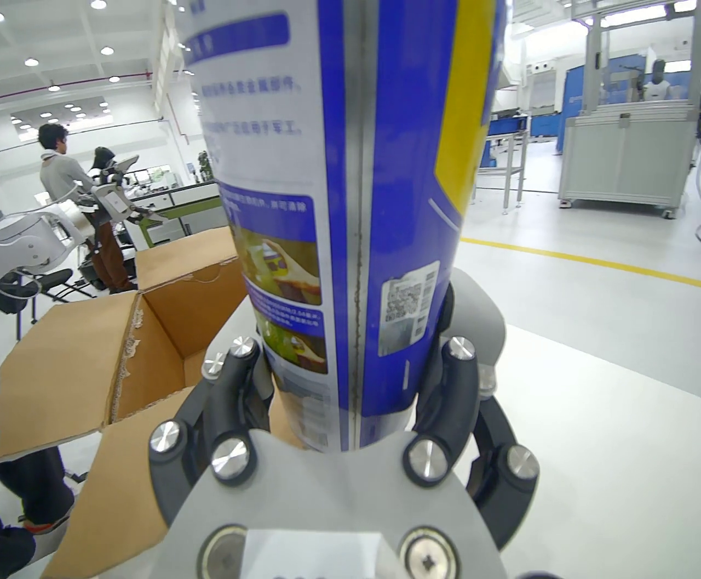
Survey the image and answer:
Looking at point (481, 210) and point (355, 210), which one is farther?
point (481, 210)

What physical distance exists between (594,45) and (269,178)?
3.578 metres

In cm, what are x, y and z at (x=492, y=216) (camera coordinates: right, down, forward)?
(162.3, -67.0, 263.1)

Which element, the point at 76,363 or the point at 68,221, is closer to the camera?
the point at 76,363

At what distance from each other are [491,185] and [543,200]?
3.484 feet

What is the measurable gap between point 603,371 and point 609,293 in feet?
4.893

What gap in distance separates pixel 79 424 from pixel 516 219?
10.026 ft

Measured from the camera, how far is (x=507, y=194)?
8.478ft

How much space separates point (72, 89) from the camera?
495.2 cm

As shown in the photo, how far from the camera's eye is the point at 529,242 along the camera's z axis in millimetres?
1956

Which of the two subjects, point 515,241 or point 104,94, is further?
point 104,94

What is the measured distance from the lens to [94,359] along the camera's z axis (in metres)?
0.262

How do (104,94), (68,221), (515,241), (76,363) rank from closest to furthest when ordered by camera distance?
(76,363) → (68,221) → (515,241) → (104,94)

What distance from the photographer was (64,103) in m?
4.950

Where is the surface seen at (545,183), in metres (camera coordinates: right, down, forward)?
(2.812, -1.301, 3.298)

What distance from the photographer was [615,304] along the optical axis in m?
1.196

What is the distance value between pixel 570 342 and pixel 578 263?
0.832 meters

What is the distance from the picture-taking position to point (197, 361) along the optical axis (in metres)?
0.483

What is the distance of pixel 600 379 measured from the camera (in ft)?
0.962

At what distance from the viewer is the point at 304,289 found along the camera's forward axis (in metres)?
0.066

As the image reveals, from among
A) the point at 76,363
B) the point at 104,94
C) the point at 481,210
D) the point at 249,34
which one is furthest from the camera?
the point at 104,94

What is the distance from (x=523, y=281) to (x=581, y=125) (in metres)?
1.862

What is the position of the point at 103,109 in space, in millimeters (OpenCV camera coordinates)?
(-5018, -3708, 5310)
